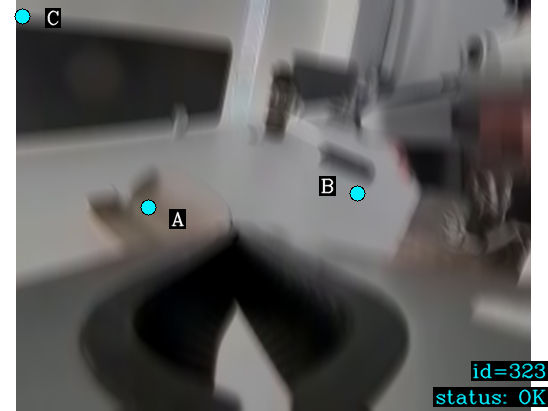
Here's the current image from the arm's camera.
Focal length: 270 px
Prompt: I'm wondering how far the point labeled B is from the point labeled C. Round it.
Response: 89 cm.

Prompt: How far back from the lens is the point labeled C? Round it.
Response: 35 cm.

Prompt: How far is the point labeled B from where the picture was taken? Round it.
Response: 63 cm.

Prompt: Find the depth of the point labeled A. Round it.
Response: 38 cm.

